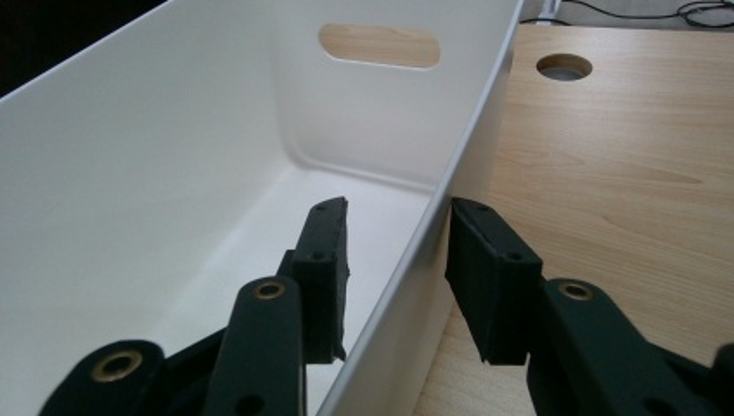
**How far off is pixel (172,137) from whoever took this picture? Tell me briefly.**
The distance from the camera to pixel (172,137) is 221 mm.

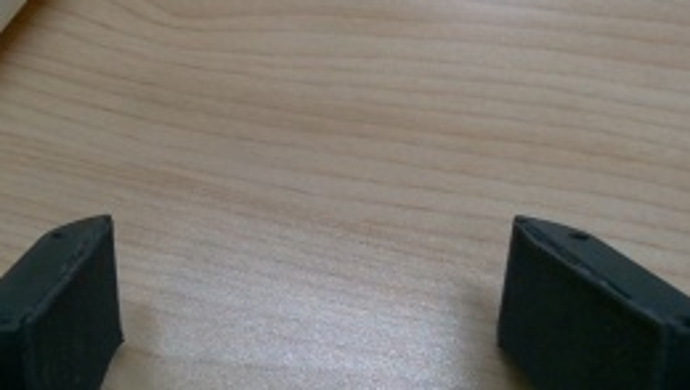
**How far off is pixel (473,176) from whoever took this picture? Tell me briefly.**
The distance from the camera to pixel (473,176) is 127 mm.

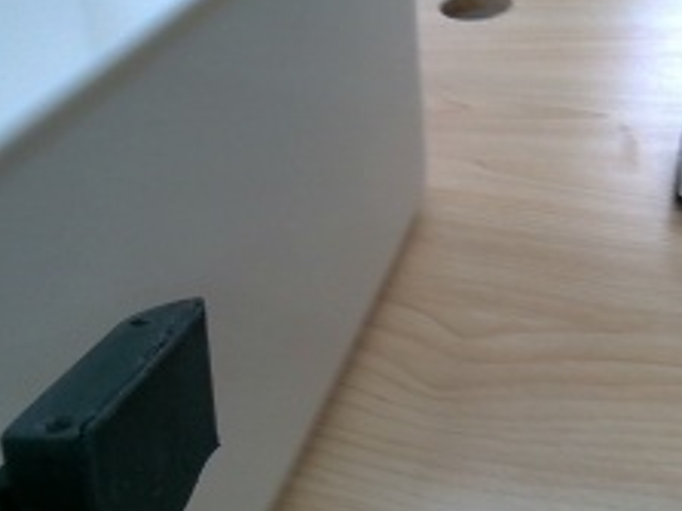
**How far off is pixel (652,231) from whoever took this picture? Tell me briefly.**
The distance from the camera to pixel (652,231) is 267 mm.

